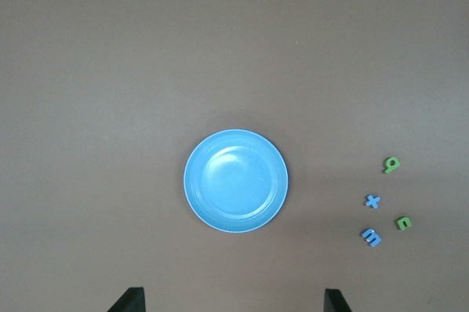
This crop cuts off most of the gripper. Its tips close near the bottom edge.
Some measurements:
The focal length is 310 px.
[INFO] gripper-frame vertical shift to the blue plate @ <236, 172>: Up: 6.2 centimetres.
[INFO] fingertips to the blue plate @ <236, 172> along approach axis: 44.2 centimetres.
